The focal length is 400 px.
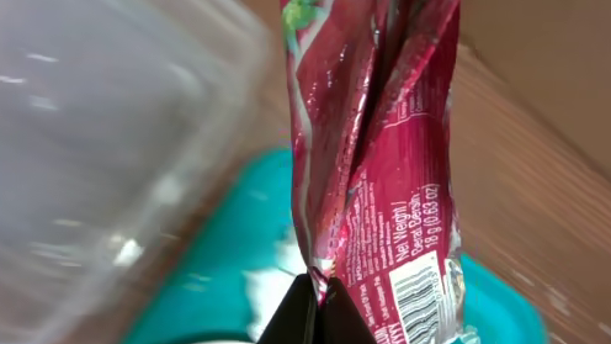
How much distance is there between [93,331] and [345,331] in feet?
0.841

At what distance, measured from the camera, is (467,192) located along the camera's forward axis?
1.159ft

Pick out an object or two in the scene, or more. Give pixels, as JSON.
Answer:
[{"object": "red wrapper", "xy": [373, 127]}]

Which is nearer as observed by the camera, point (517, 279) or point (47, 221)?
point (47, 221)

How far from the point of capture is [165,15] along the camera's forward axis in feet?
0.959

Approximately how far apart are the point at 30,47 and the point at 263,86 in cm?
15.7

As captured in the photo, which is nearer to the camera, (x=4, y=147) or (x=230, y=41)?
(x=4, y=147)

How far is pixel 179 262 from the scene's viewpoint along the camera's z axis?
0.282m

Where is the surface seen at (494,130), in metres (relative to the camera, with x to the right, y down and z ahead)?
(0.178, -0.039, 0.368)

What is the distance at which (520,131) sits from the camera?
376 mm

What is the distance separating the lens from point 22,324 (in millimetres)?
256

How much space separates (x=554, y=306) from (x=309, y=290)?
38.3cm

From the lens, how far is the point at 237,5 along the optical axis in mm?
308

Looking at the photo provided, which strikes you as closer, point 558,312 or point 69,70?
point 69,70

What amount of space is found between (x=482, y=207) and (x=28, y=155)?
1.158 ft

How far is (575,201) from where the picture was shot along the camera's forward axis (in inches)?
15.30

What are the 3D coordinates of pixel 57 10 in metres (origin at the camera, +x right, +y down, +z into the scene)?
(-0.169, -0.110, 0.272)

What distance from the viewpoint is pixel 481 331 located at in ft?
1.123
